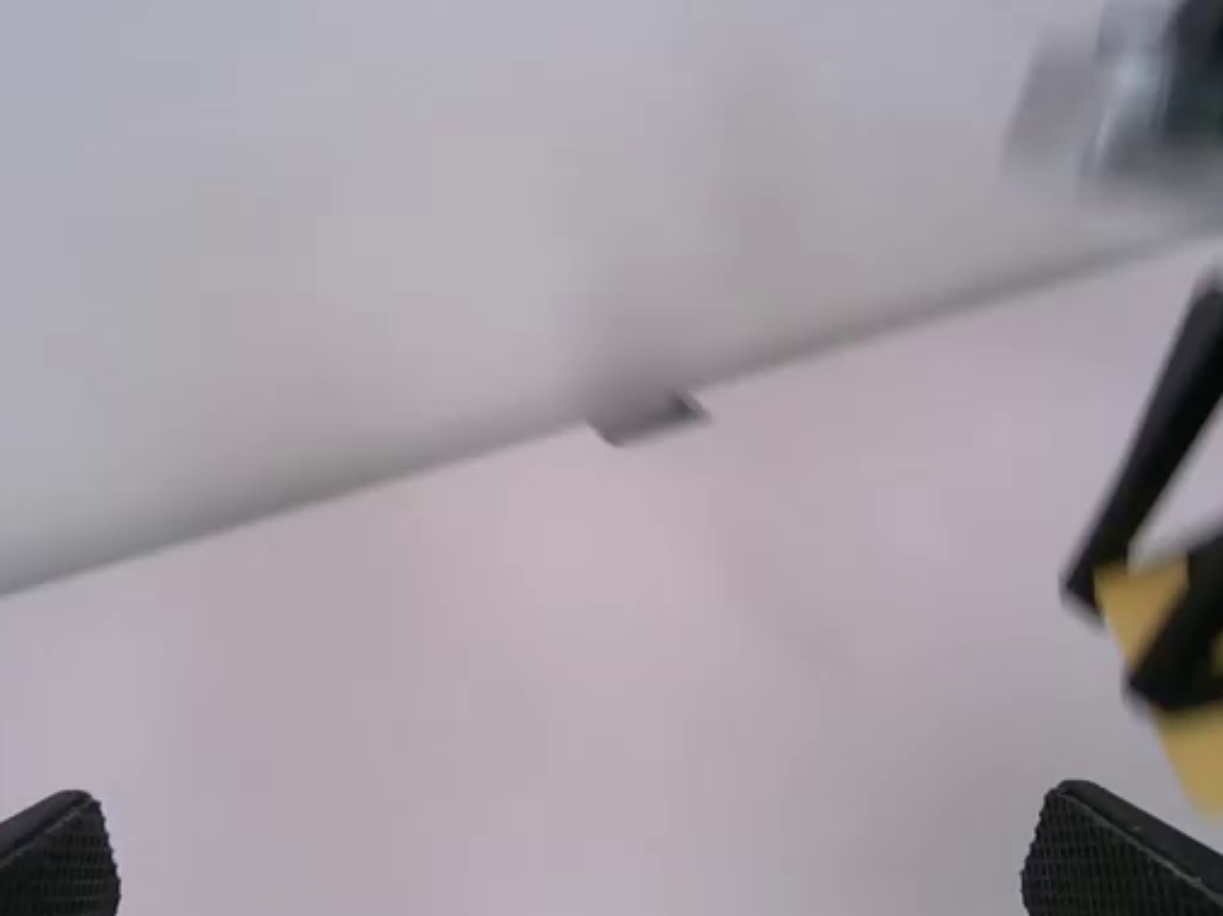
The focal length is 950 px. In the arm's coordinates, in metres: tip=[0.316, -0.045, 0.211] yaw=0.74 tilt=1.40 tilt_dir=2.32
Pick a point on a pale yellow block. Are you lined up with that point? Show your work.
Pale yellow block: at (1216, 747)
Spot straight below the gripper: below the picture
Error right in the picture ≈ 0.128 m
Error up in the picture ≈ 0.070 m
Picture right, in the arm's axes = (cos(yaw), sin(yaw)) = (cos(0.74), sin(0.74)) = (0.738, 0.674)
Picture up, in the arm's axes = (-sin(yaw), cos(yaw)) = (-0.674, 0.738)
Move = error right · picture right + error up · picture up = 0.128 · (0.738, 0.674) + 0.070 · (-0.674, 0.738) = (0.047, 0.138) m
Goal = tip + move = (0.316, -0.045) + (0.047, 0.138) = (0.363, 0.093) m
Distance to move = √(0.047² + 0.138²) = 0.146 m
Lined up (within 0.02 m)? 0.146 ≥ 0.02, so no
